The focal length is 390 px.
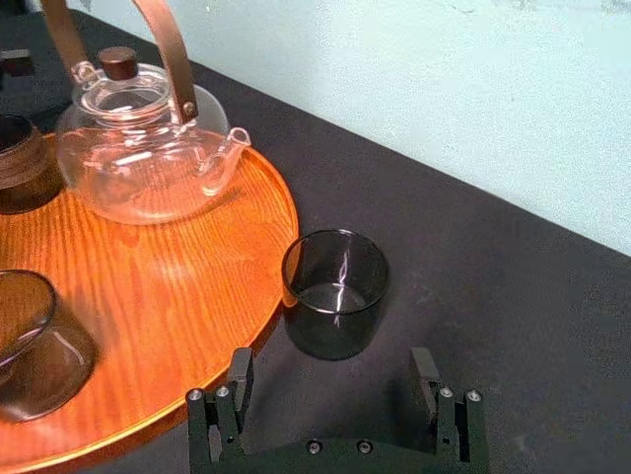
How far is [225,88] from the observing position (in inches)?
20.21

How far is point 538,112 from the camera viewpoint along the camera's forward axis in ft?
1.022

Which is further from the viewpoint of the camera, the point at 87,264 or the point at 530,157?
the point at 530,157

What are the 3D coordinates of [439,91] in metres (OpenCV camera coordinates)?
(0.112, -0.139, 0.355)

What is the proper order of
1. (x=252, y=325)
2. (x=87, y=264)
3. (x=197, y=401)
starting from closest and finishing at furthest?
1. (x=197, y=401)
2. (x=252, y=325)
3. (x=87, y=264)

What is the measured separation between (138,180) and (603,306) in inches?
14.20

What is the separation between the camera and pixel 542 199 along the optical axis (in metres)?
0.352

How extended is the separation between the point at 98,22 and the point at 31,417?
702 millimetres

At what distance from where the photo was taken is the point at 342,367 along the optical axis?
251 millimetres

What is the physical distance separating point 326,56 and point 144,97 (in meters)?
0.208

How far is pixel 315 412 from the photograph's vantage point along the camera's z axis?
0.231m

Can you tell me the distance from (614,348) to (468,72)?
0.239 metres

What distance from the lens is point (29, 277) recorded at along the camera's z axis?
21.9 centimetres

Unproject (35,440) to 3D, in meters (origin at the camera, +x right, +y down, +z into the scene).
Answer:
(-0.157, 0.109, 0.213)

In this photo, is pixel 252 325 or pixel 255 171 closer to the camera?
pixel 252 325

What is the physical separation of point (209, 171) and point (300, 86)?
21.8 cm

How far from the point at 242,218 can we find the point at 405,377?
0.185 m

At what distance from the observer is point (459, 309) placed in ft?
0.929

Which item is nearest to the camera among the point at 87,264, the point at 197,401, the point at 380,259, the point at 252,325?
the point at 197,401

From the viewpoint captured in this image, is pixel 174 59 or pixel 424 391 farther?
pixel 174 59

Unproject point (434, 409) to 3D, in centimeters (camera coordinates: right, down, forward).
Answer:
(4.6, 6.5, 15.1)

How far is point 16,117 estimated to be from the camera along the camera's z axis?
0.340m

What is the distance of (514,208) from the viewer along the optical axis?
0.360 metres
